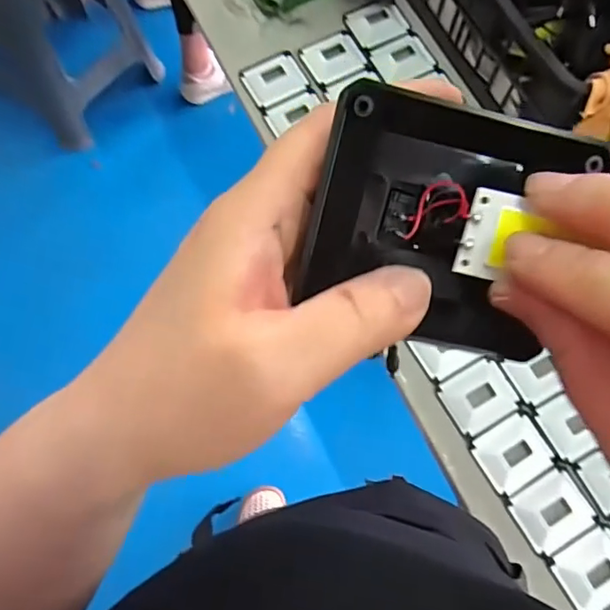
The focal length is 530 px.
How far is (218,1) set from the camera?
0.758m

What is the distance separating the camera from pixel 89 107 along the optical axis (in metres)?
1.571

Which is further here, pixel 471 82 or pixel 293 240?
pixel 471 82

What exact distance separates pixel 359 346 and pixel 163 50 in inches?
70.31

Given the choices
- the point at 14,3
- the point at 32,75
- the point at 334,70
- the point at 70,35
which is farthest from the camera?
the point at 70,35

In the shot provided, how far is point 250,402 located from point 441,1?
2.510 feet

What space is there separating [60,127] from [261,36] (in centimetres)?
103.4

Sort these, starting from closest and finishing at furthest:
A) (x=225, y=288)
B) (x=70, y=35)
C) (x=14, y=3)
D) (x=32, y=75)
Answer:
(x=225, y=288) < (x=14, y=3) < (x=32, y=75) < (x=70, y=35)

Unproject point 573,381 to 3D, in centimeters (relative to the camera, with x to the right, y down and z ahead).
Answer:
(7.0, 2.0, 13.8)

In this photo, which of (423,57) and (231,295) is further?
(423,57)

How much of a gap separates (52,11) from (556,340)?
6.562 ft

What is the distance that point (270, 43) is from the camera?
772mm

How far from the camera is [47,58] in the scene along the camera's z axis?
1400 mm

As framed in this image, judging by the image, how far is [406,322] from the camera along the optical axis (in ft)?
0.475

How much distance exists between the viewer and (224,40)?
0.746m

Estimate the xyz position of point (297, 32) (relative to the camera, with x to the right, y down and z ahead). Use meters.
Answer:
(-0.011, -0.400, 0.779)

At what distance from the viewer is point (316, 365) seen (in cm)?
12.7

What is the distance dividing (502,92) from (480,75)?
46mm

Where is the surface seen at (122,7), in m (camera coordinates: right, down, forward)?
(-0.510, -0.833, 1.487)

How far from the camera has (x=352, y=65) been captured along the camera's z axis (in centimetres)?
72.4

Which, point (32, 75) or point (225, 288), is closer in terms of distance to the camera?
point (225, 288)

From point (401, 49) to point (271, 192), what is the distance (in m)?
0.684

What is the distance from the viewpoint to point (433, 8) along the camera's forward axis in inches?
29.10
